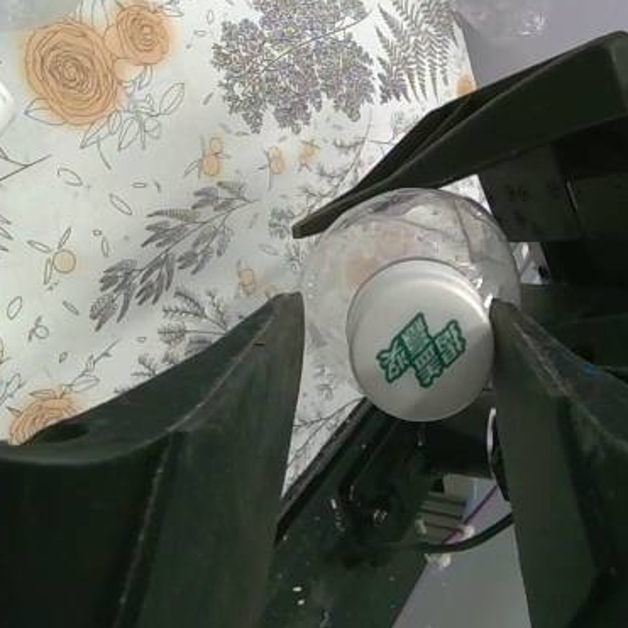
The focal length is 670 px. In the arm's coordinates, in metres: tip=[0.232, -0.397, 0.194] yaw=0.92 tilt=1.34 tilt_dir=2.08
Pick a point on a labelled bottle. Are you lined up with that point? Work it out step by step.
Labelled bottle: at (405, 275)
Spot straight below the gripper: (331, 318)
Offset right in the picture ≈ -0.017 m (as if seen from straight overhead; perspective puts the point's pixel right of the landing spot)
Offset up in the picture ≈ 0.006 m
Picture right, in the arm's axes = (cos(yaw), sin(yaw)) = (cos(0.92), sin(0.92)) = (0.606, 0.796)
Picture up, in the arm's axes = (-sin(yaw), cos(yaw)) = (-0.796, 0.606)
Move = offset right × picture right + offset up × picture up = -0.017 × (0.606, 0.796) + 0.006 × (-0.796, 0.606) = (-0.015, -0.010) m
New position = tip + move = (0.232, -0.397) + (-0.015, -0.010) = (0.217, -0.407) m
Length of the move = √((-0.015)² + (-0.010)²) = 0.018 m
Lined up (within 0.02 m)? 0.018 < 0.02, so yes
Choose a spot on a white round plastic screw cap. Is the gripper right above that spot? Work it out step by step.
White round plastic screw cap: at (420, 337)
Spot straight below the gripper: (331, 318)
Offset right in the picture ≈ -0.015 m (as if seen from straight overhead; perspective puts the point's pixel right of the landing spot)
Offset up in the picture ≈ -0.007 m
Picture right, in the arm's axes = (cos(yaw), sin(yaw)) = (cos(0.92), sin(0.92)) = (0.606, 0.796)
Picture up, in the arm's axes = (-sin(yaw), cos(yaw)) = (-0.796, 0.606)
Move = offset right × picture right + offset up × picture up = -0.015 × (0.606, 0.796) + (-0.007) × (-0.796, 0.606) = (-0.004, -0.016) m
New position = tip + move = (0.232, -0.397) + (-0.004, -0.016) = (0.228, -0.413) m
Length of the move = √((-0.004)² + (-0.016)²) = 0.016 m
Lined up (within 0.02 m)? 0.016 < 0.02, so yes
